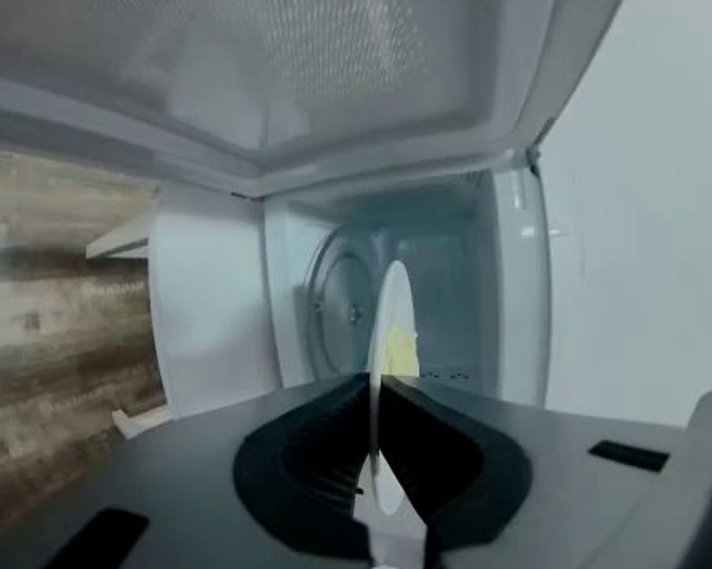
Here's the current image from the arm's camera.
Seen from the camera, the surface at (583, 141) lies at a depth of 33.2 centimetres.
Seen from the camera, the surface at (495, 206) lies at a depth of 14.7 centimetres.
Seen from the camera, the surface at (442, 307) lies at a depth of 40.9 centimetres.
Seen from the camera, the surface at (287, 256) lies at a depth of 22.6 centimetres.
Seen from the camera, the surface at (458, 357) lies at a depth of 41.1 centimetres.
